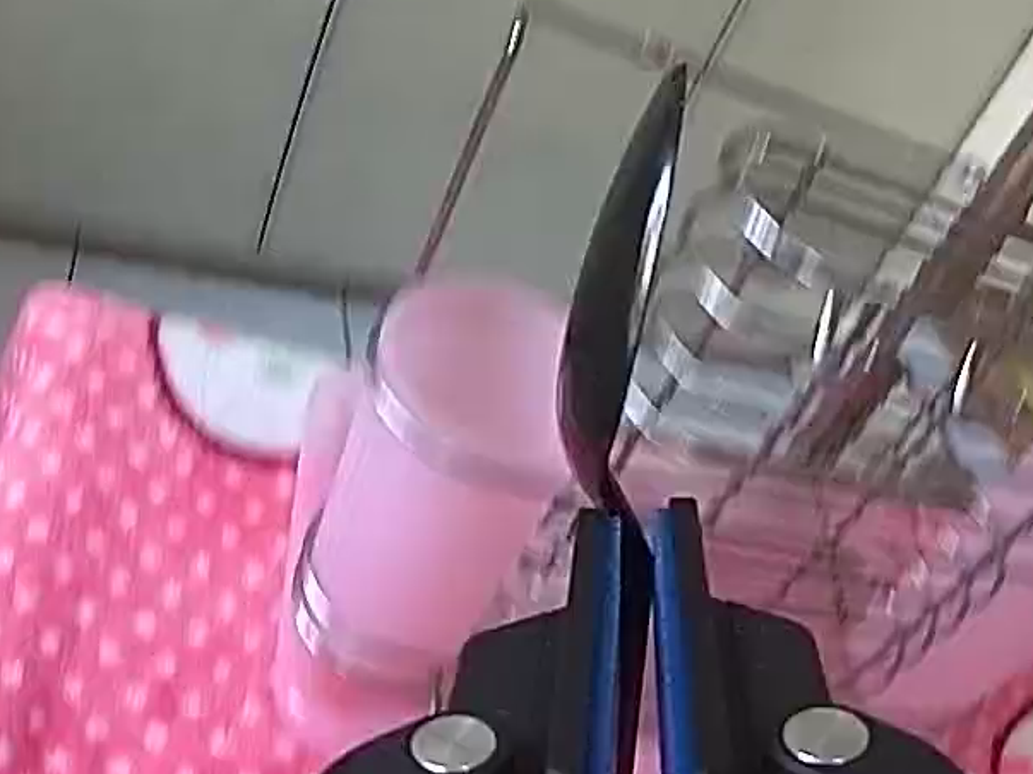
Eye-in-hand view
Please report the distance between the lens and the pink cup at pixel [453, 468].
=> ~25.0 centimeters
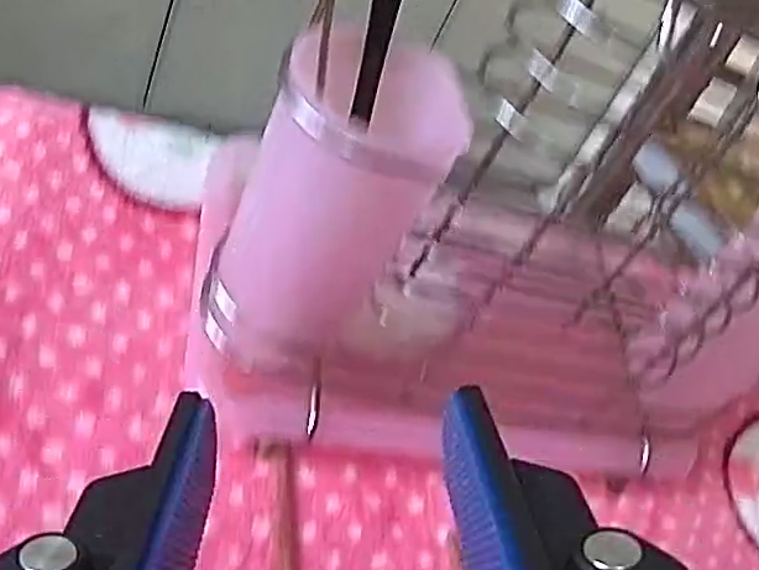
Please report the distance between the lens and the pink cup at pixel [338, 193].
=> ~22.9 centimeters
